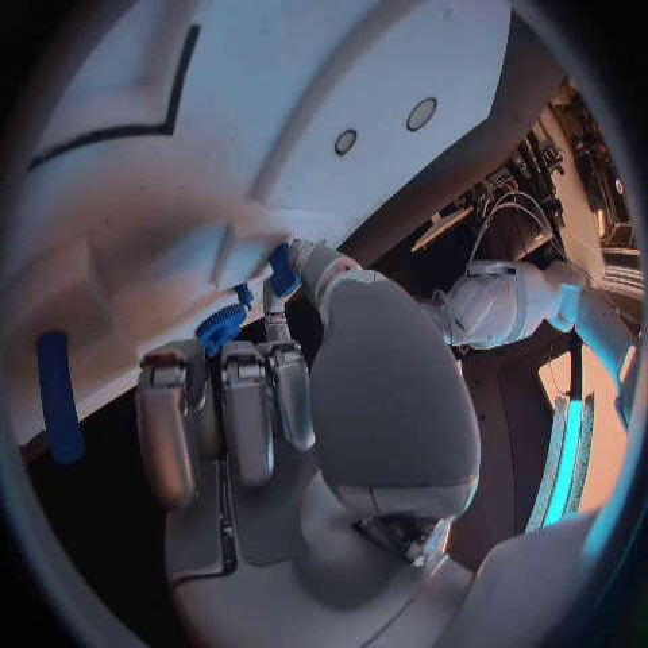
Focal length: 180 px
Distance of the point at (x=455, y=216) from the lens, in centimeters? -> It's about 102.2 cm away.
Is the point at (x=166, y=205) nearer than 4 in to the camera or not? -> Yes
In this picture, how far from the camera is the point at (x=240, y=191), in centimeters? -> It's about 6.8 cm away.
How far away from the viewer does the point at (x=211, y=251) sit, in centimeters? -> Roughly 8.9 cm from the viewpoint.
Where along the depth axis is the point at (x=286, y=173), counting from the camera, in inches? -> About 2.7 in.
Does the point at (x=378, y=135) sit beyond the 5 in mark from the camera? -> No
